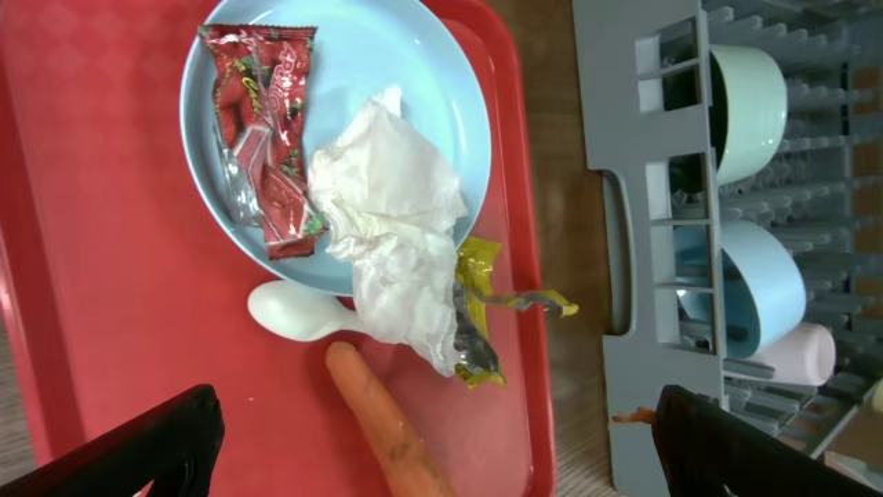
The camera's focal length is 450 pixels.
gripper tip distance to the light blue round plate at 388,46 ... 245mm
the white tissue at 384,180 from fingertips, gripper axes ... 29mm to the left; 4mm up; 148mm forward
